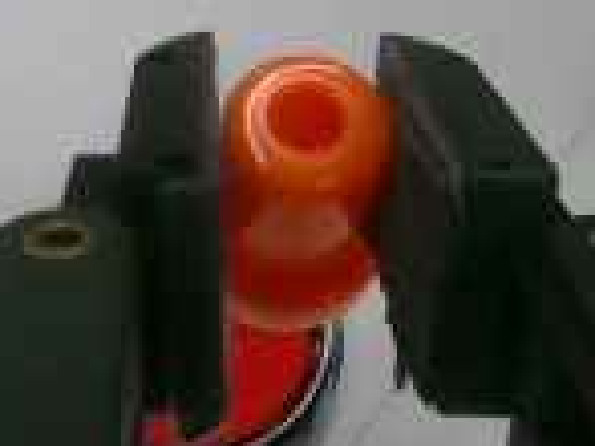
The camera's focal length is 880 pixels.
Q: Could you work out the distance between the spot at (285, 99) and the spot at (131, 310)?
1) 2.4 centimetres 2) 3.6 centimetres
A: 2
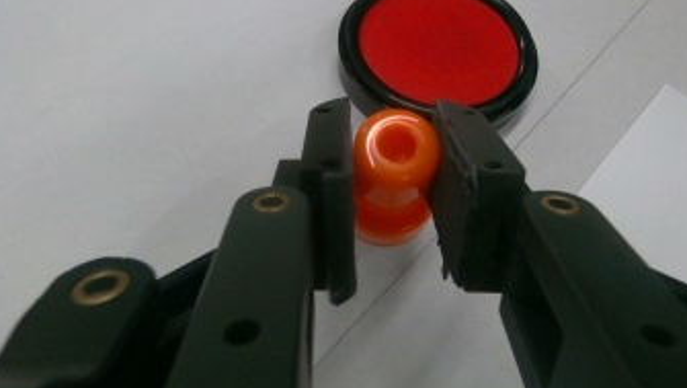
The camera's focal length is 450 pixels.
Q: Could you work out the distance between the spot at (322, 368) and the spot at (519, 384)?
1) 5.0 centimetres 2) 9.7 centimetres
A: 1
